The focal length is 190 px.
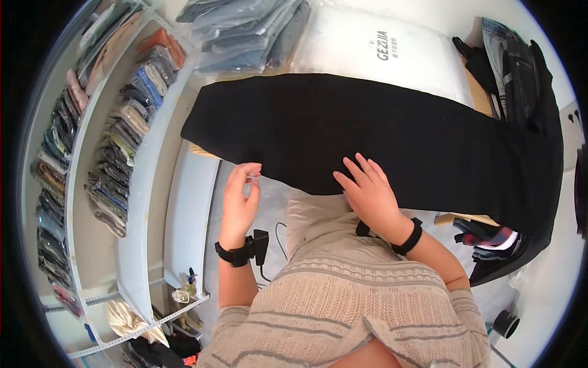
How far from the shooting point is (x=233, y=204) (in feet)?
0.952

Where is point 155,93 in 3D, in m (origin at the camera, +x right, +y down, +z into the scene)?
(-0.717, -0.471, 0.604)

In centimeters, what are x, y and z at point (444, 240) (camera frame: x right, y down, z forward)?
(97.5, 34.3, 100.6)

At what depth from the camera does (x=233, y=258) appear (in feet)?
0.974

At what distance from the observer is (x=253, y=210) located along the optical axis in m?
0.305

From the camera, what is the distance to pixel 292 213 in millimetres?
586

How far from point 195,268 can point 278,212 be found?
0.713m

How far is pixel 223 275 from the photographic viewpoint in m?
0.308

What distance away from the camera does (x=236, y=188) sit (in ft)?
0.947

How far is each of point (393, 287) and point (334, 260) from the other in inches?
3.47

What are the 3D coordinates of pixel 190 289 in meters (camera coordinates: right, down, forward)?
(-0.782, 0.679, 0.996)

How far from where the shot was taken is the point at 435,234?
3.193ft

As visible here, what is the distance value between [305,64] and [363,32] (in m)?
0.227

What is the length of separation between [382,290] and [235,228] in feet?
0.786

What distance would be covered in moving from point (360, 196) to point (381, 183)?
0.145ft

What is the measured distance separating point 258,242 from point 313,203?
26.0 centimetres

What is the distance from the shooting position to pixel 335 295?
191 mm

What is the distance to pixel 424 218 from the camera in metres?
0.929
